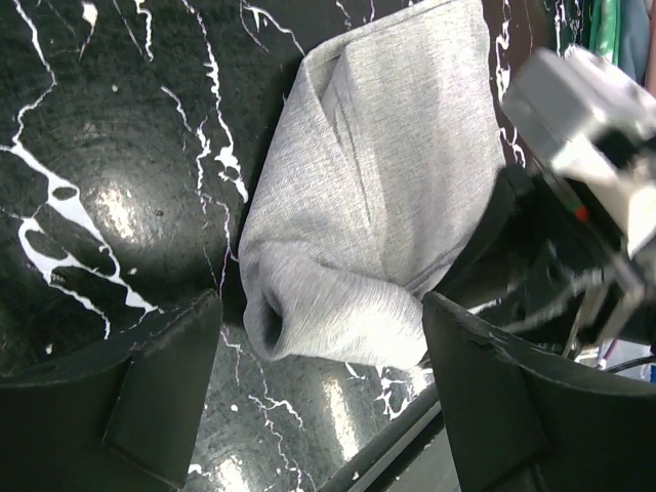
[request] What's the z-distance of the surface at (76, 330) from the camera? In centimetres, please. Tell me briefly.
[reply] The distance between the lens and the surface at (76, 330) is 14.9 cm.
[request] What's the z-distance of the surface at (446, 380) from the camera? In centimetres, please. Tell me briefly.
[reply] The distance between the lens and the surface at (446, 380) is 12.0 cm.
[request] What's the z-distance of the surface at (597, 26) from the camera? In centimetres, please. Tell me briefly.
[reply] The distance between the lens and the surface at (597, 26) is 43.0 cm.
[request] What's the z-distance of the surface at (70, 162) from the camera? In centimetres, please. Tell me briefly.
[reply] The distance between the lens and the surface at (70, 162) is 14.3 cm.
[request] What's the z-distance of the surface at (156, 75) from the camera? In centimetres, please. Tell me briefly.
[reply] The distance between the lens and the surface at (156, 75) is 16.0 cm.
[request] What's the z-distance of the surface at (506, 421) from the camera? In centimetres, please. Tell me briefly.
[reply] The distance between the lens and the surface at (506, 421) is 8.1 cm.
